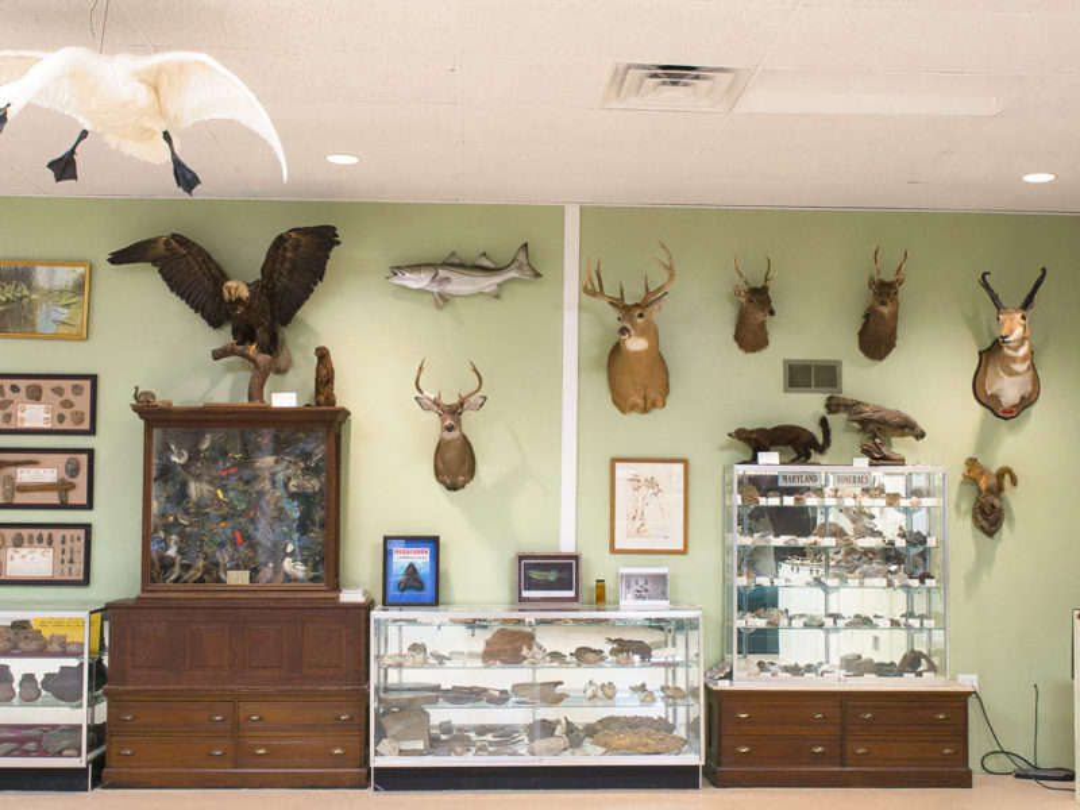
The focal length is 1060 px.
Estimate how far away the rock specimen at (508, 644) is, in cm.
560.9
